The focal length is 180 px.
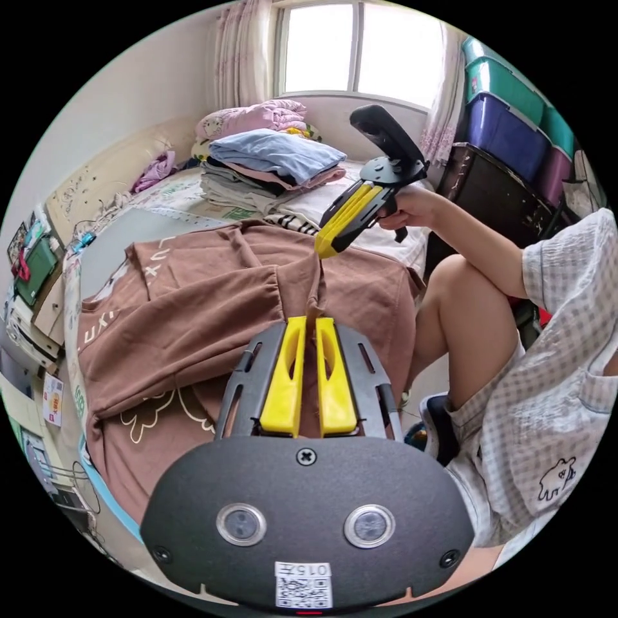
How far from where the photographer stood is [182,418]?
18.5 centimetres

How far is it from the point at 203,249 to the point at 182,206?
487 millimetres

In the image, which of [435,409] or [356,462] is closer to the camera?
[356,462]

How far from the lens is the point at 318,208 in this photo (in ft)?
1.51

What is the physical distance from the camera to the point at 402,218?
8.23 inches

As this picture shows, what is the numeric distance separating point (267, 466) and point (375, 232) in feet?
1.61

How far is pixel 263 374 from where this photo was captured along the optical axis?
7.8cm

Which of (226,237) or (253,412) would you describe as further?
(226,237)

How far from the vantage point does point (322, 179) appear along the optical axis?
1.720ft

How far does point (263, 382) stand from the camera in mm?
75

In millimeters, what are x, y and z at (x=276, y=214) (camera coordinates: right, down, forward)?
(-95, -273, 447)

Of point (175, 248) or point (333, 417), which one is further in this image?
point (175, 248)

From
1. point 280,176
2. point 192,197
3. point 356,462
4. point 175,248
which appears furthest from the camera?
point 192,197

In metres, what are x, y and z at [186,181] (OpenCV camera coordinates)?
(-0.865, -0.924, 0.863)

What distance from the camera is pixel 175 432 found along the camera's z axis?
0.563ft

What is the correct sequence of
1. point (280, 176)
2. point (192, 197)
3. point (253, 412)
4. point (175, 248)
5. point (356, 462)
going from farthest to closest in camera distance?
1. point (192, 197)
2. point (280, 176)
3. point (175, 248)
4. point (253, 412)
5. point (356, 462)

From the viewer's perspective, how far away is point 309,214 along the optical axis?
44.1 centimetres

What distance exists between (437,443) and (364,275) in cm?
53.1

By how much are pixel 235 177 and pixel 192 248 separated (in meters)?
0.35

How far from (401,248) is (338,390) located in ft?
1.41

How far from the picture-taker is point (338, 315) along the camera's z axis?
0.28 metres

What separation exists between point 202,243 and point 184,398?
0.35m

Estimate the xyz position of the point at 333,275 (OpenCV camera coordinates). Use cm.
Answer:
(4.2, -7.2, 32.9)
